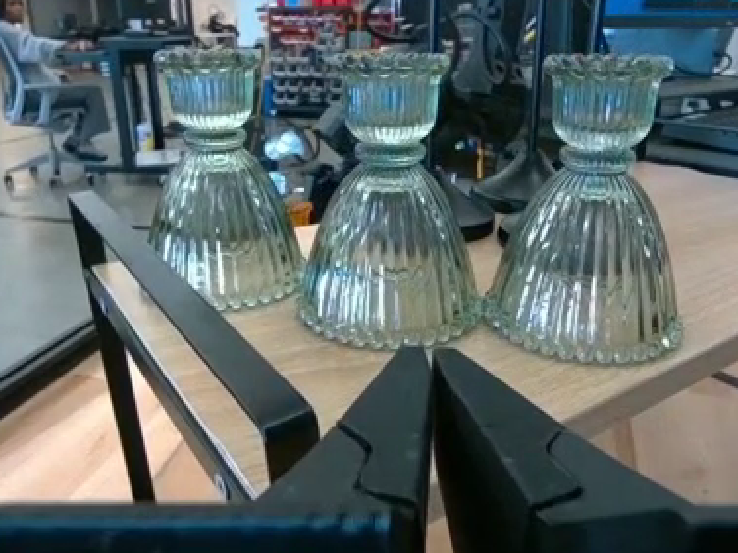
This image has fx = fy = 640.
**The surface at (232, 71) is how far from the camera? (in m) Roughly is fine.**
Around 0.21 m.

**Depth to the surface at (389, 85), please. (in m) Roughly is fine.**
0.19 m.

**Measured from the camera, is the surface at (611, 357) farther than the surface at (519, 193)?**
No

